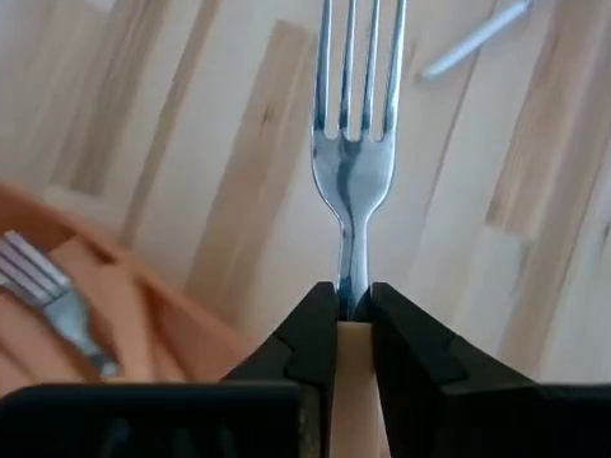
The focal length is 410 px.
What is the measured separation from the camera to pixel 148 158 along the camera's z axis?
0.788ft

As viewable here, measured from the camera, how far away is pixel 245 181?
0.825ft

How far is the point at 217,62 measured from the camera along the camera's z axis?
0.245 metres

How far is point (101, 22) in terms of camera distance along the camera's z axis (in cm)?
23.2

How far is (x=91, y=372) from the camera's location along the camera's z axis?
232 mm

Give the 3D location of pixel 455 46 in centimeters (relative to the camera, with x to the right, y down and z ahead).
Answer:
(10.0, -12.2, 27.4)

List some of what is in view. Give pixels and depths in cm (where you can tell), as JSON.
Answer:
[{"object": "tines", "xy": [348, 89]}, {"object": "orange handle", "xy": [354, 382], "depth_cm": 9.3}]

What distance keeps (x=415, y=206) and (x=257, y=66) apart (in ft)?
0.439

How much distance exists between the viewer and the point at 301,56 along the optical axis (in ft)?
0.835

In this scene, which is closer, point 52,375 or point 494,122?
point 52,375

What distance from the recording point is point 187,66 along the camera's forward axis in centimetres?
24.2

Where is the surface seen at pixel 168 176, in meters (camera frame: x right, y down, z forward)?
(-0.080, -0.031, 0.243)

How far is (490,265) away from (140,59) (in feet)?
0.855

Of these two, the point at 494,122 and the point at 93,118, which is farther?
the point at 494,122

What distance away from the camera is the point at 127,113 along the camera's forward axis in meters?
0.237

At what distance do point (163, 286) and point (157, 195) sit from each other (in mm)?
53

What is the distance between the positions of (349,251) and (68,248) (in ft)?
0.610
